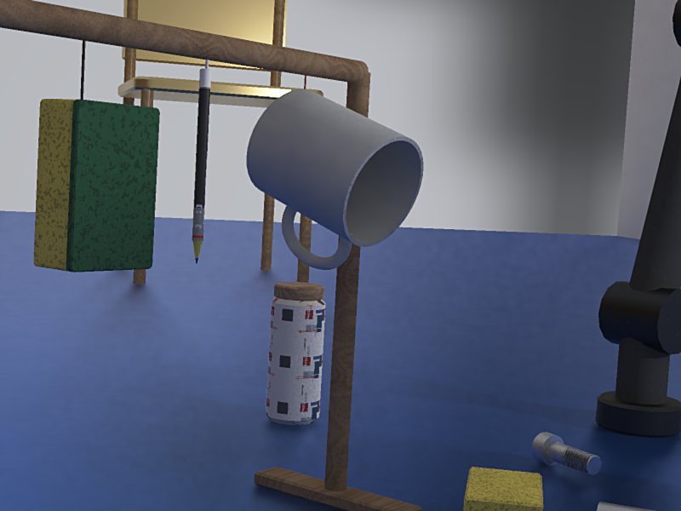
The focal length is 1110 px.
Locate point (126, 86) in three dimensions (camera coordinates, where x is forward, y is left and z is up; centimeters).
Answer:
(259.7, 50.2, 39.6)

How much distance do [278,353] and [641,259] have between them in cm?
43.8

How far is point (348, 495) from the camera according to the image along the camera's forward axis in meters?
0.936

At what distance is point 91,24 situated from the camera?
27.09 inches

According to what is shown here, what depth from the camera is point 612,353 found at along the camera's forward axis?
1872mm

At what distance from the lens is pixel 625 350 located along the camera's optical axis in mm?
1291

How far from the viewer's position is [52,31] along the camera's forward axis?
670 millimetres

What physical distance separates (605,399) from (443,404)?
0.202m

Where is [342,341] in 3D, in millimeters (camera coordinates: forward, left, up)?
(934, -2, -72)

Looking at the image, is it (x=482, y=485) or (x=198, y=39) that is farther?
(x=482, y=485)

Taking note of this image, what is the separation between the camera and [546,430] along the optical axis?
1270 millimetres

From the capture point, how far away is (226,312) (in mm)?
2090

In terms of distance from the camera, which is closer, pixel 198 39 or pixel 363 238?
pixel 198 39

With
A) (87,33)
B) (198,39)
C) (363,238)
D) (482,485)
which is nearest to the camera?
(87,33)

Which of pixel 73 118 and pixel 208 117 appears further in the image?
pixel 208 117

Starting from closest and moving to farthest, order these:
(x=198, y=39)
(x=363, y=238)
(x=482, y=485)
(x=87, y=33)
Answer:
(x=87, y=33) → (x=198, y=39) → (x=363, y=238) → (x=482, y=485)

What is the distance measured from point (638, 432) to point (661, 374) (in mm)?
74

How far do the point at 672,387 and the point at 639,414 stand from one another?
1.141 ft

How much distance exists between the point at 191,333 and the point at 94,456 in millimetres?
773

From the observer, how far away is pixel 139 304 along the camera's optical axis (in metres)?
2.139

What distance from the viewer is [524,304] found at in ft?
8.225

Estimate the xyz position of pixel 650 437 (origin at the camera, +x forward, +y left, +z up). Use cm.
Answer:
(126.4, -35.4, -20.7)
